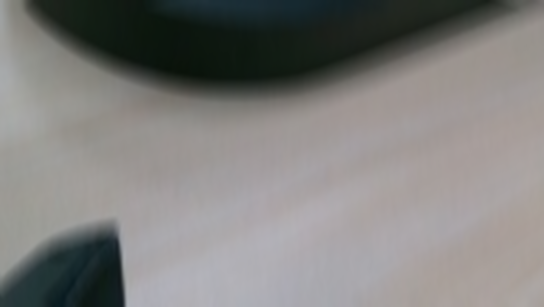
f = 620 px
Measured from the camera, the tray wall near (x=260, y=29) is 186 mm away.
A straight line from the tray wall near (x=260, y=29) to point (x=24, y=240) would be 88 mm long.
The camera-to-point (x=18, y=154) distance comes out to 174 mm.
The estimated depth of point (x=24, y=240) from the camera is 159 mm.
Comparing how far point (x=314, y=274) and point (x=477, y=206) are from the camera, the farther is point (x=477, y=206).
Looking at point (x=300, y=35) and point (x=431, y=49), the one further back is point (x=431, y=49).
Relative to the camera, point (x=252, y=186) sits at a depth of 183 mm.
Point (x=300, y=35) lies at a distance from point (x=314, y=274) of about 74 mm.
